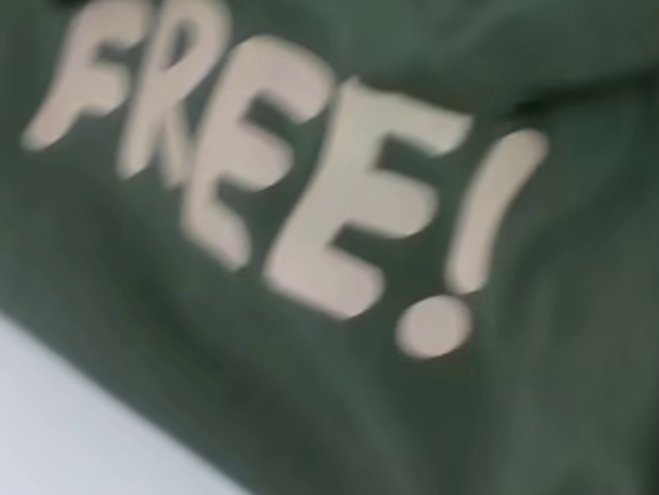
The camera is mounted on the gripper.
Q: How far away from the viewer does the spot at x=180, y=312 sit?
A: around 337 millimetres
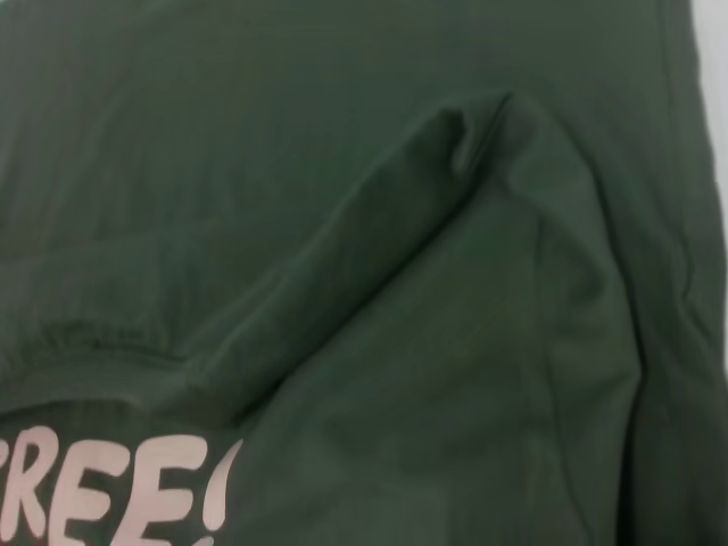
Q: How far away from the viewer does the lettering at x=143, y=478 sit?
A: around 291 millimetres
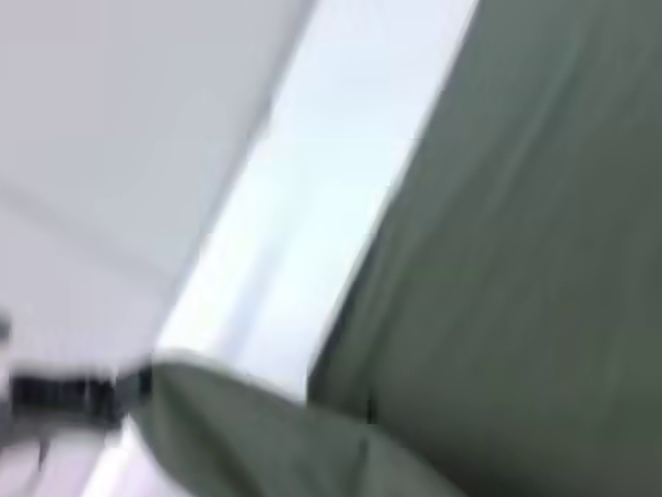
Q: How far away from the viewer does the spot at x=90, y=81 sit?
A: around 931 millimetres
